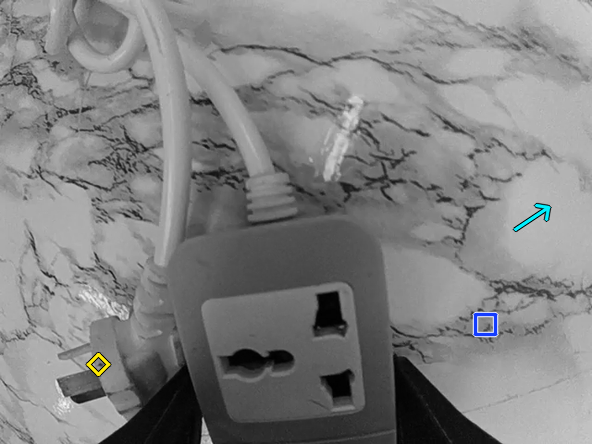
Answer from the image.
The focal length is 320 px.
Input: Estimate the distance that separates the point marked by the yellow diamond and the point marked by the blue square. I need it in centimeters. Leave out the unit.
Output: 12.3
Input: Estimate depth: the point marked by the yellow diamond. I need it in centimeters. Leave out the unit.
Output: 7.3
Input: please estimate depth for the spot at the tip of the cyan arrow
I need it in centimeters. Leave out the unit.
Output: 8.9
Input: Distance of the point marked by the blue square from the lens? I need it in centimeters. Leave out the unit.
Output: 9.2
